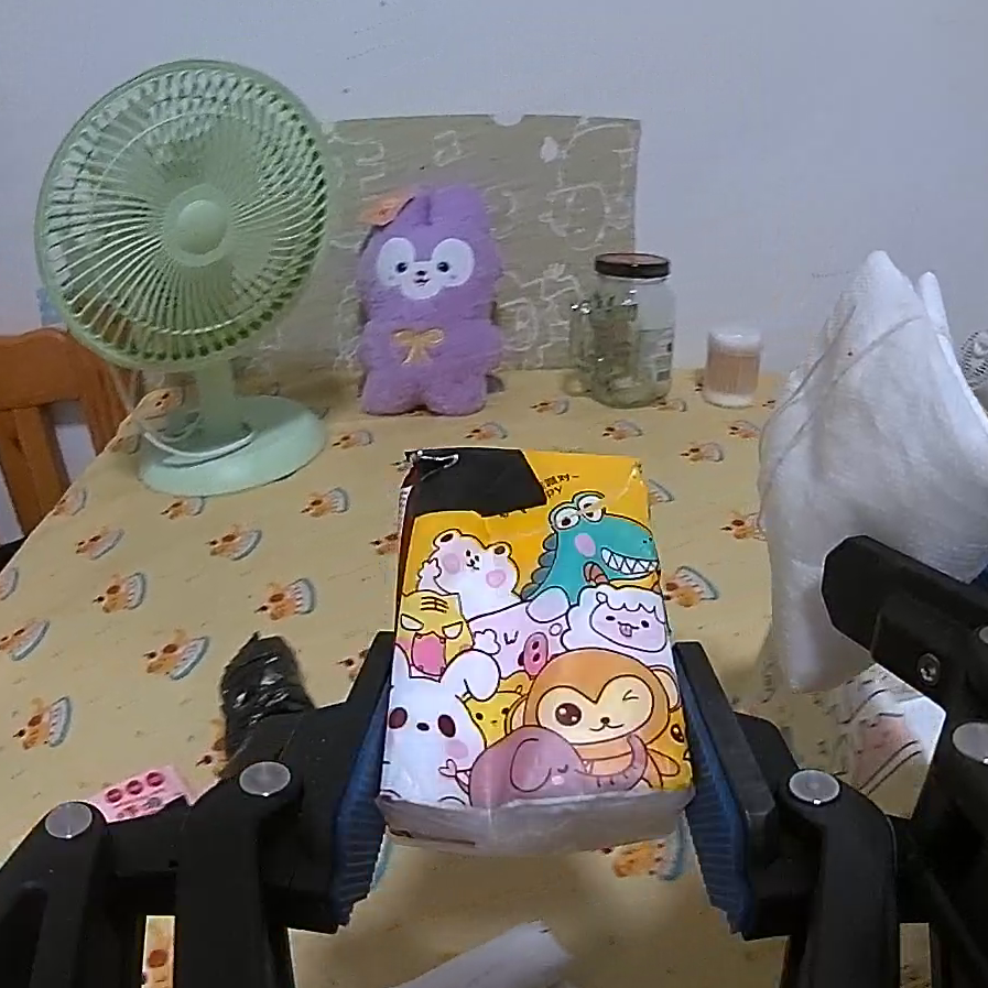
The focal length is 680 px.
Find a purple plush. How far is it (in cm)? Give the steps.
Location: (430, 266)
Opposite edges: (363, 303), (492, 299)
Apparent size = √((492 - 363)² + (303 - 299)²) = 129 px
Physical size ≈ 12.2 cm
Depth = focal length · physical size / apparent size = 680 · 12.2 / 129 = 64.3 cm
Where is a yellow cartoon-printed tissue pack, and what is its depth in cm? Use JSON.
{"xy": [534, 724], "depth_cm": 9.5}
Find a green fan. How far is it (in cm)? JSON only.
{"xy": [185, 202], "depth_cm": 36.0}
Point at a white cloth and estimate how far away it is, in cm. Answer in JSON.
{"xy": [883, 445], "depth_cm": 11.6}
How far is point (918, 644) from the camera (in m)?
0.087
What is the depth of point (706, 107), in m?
0.635
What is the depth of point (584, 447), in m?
0.566
